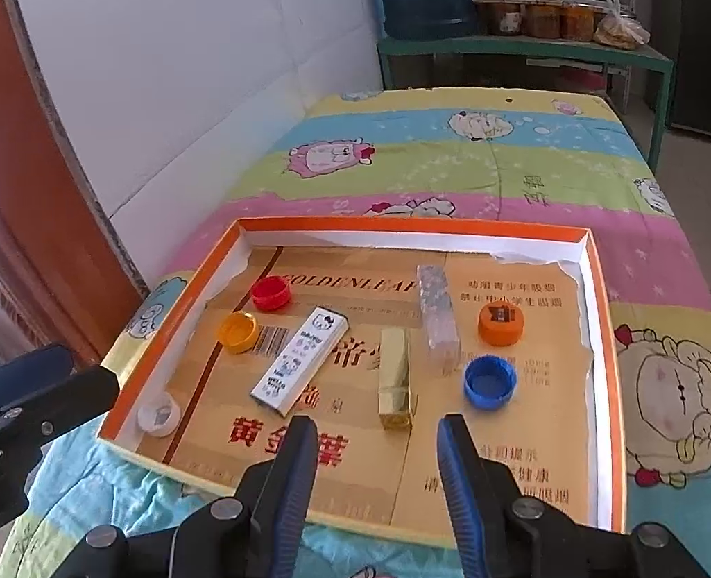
Operator: Distance of the white cap at (158, 413) from the lens? Answer in millimeters.
Robot: 258 mm.
Operator: between the blue cap at (490, 381) and the orange cap at (238, 332) which is further from camera
Robot: The orange cap.
Operator: Out of the red cap at (271, 292) and the surface at (222, 139), which one is the farther away?
Robot: The surface at (222, 139).
Operator: From the camera's point of view, which is nearer: the orange-rimmed cardboard tray at (605, 360) or the surface at (251, 379)?
Robot: The orange-rimmed cardboard tray at (605, 360).
